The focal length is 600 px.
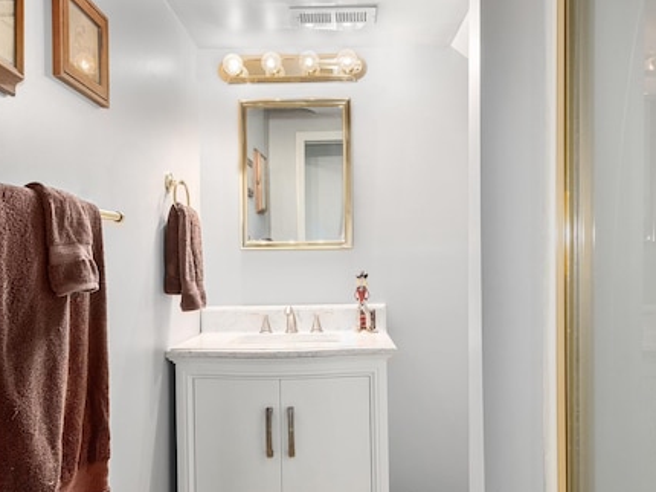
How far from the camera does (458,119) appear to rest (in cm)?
278

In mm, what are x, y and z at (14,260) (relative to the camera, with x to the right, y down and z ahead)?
(-503, 23, 937)

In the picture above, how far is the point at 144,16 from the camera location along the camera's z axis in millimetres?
1990

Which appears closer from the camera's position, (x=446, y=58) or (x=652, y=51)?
(x=652, y=51)

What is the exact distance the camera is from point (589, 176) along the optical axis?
3.94 feet

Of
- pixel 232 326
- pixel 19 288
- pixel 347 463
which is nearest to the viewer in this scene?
pixel 19 288

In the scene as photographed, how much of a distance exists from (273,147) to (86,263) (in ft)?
5.79

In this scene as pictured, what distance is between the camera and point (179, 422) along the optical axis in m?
2.09

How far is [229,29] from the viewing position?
257 cm

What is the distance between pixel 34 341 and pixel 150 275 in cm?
99

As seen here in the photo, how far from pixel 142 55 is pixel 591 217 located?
1.46m

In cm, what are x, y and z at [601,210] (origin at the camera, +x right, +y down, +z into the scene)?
(51, -7, 115)

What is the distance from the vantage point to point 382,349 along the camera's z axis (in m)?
2.09

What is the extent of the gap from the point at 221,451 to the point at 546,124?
1492 mm

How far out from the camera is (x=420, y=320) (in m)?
2.74

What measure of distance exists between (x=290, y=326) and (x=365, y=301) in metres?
0.35

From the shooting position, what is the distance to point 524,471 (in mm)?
1315

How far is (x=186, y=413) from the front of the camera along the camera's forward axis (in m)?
2.09

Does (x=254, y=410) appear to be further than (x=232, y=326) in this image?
No

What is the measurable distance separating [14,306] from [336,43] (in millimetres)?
2128

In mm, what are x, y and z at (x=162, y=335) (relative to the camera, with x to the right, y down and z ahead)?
(-584, 314, 2071)

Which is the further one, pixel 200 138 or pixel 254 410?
pixel 200 138

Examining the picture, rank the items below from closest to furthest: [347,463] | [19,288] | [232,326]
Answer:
[19,288], [347,463], [232,326]
